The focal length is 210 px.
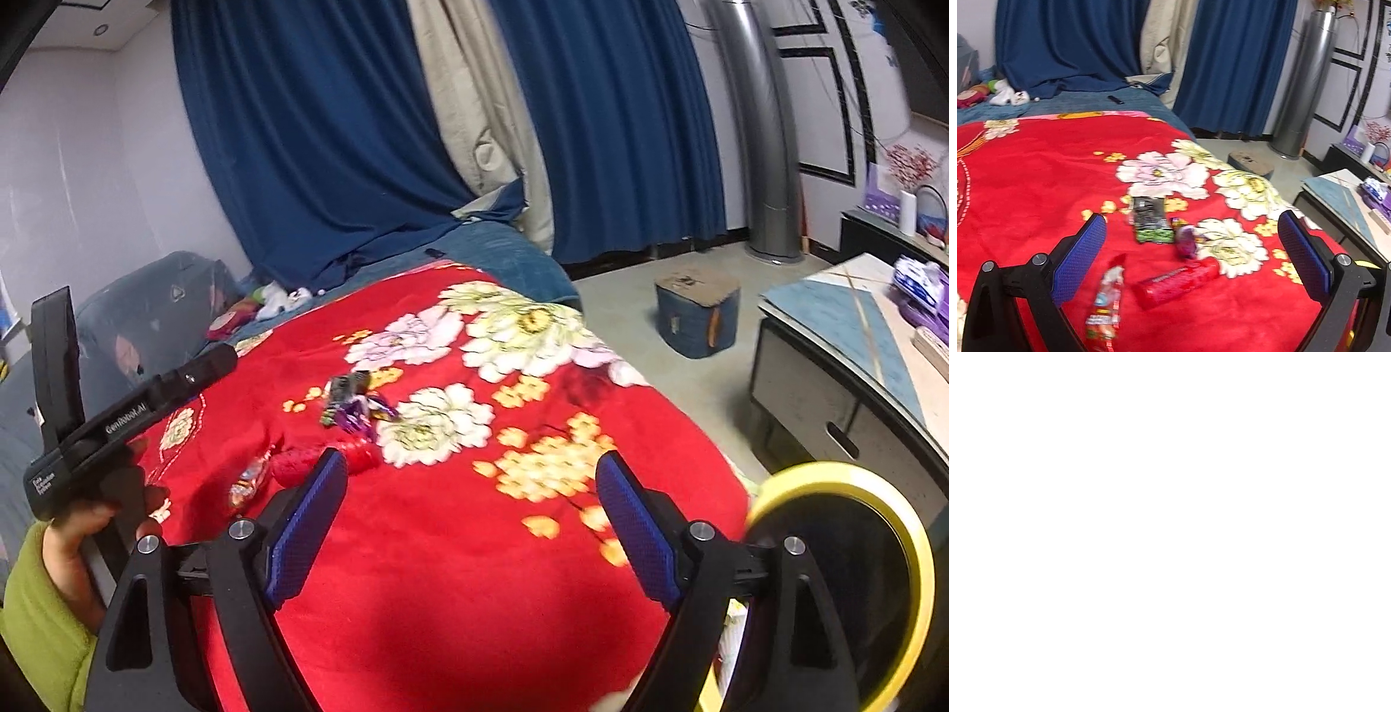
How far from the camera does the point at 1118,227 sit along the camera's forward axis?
268 millimetres

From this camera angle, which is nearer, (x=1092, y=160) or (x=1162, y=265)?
(x=1162, y=265)

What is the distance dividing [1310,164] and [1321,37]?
1530mm

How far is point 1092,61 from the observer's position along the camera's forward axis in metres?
1.301

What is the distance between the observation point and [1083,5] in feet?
3.301

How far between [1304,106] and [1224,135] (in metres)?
0.980

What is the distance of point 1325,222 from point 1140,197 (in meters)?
0.818

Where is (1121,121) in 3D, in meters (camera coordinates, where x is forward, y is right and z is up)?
(0.544, -0.142, 0.146)

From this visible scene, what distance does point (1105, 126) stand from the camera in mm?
501

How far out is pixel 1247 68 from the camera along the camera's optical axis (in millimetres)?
1766

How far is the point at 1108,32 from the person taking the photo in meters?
1.224

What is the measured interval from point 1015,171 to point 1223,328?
0.384 metres

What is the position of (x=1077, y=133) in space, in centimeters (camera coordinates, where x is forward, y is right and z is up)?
(44.9, -22.6, 9.5)

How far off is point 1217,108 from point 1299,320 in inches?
77.29

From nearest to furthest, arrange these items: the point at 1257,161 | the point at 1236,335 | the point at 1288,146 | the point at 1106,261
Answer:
the point at 1236,335 → the point at 1106,261 → the point at 1257,161 → the point at 1288,146

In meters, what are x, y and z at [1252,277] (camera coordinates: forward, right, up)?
(0.236, 0.097, -0.133)

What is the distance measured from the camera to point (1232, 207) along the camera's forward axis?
34.6cm

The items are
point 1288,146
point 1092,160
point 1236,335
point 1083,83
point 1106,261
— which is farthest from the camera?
point 1288,146

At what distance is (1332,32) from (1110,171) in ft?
8.382

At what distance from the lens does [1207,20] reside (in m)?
1.380

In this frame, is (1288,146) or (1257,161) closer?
(1257,161)

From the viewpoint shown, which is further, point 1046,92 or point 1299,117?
point 1299,117

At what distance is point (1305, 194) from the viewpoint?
2.621 ft
